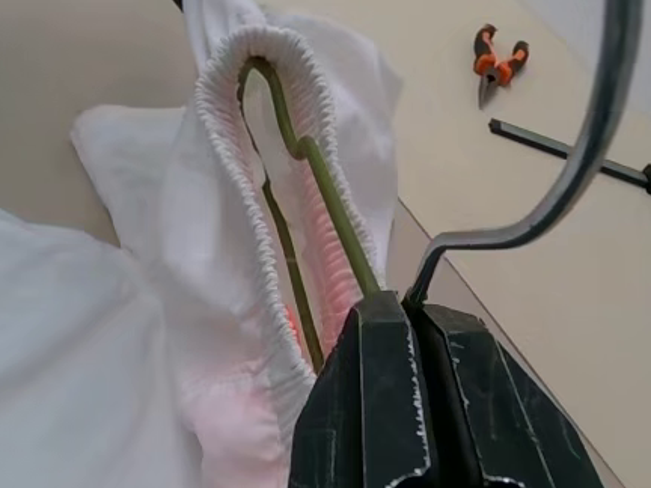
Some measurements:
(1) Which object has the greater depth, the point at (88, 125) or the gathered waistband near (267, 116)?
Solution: point at (88, 125)
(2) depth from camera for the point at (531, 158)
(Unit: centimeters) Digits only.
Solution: 48.5
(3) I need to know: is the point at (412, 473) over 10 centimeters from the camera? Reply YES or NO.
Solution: NO
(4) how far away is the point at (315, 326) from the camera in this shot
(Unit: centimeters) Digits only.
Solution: 14.1
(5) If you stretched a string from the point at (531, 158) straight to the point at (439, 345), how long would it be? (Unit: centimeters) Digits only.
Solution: 44.8
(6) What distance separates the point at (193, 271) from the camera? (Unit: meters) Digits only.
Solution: 0.173
